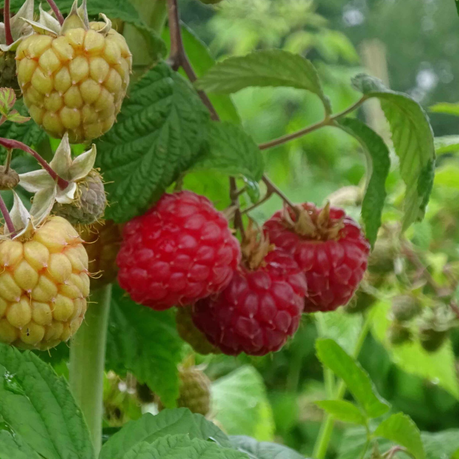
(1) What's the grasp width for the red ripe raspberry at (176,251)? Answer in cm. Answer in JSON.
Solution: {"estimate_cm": 1.9}
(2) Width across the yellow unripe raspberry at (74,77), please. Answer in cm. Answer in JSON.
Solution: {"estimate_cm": 1.8}
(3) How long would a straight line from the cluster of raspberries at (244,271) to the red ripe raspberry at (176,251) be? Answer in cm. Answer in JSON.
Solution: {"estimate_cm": 2.7}
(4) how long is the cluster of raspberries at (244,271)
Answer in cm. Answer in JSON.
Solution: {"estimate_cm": 4.8}
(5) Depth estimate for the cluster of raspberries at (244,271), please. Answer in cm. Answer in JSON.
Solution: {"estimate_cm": 26.0}
